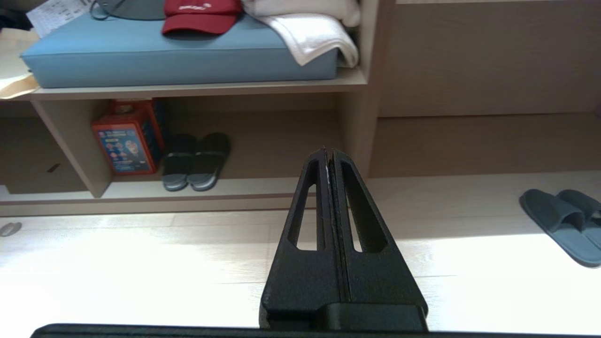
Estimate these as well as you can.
Between the spot at (525, 50) and the spot at (86, 95), what's closest to the camera?
=> The spot at (86, 95)
What's the camera depth reading for the spot at (10, 271)? A rough figure will do. Say it as you would aloud.
=> Eighty-three centimetres
What's the as-the-crow-flies distance from the spot at (525, 50) to the spot at (157, 143)? A rough figure will do. Say it as you would aloud.
=> One hundred forty-three centimetres
